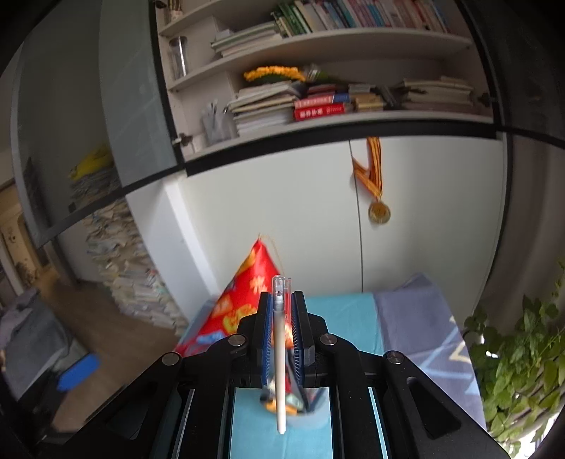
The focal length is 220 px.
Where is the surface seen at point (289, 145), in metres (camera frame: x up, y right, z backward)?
(0.253, 0.023, -0.540)

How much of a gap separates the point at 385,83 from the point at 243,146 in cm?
60.8

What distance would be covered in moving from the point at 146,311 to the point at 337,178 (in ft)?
4.54

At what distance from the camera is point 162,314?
113.5 cm

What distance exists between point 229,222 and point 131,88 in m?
0.56

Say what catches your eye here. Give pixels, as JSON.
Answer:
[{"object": "green plant", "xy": [522, 359]}, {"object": "white pen", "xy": [280, 359]}]

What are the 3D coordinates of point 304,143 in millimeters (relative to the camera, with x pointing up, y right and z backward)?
(256, 63, -528)

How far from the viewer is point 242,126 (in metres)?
0.58

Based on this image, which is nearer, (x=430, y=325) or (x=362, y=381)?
(x=362, y=381)

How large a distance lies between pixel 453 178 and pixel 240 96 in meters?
0.68

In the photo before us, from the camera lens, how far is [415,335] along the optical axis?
313mm

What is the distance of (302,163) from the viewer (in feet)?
1.78

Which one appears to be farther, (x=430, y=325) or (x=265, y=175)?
(x=265, y=175)

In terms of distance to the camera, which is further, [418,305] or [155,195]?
[155,195]

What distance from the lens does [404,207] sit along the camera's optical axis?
531 mm

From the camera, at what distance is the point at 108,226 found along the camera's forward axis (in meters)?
0.91

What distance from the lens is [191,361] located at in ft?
0.23

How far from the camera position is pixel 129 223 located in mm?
835
